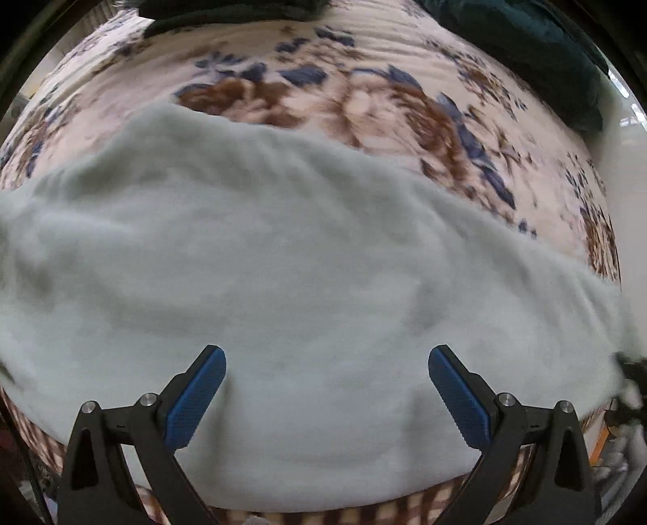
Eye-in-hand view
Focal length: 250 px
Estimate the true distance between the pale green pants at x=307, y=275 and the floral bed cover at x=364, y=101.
Estimated: 0.170 m.
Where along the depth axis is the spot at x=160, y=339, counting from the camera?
Close to 0.117 m.
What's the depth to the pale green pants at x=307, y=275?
Approximately 0.141 m.
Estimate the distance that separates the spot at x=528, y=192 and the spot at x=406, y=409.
Approximately 0.255 m.
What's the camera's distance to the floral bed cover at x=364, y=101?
It's about 0.186 m away.
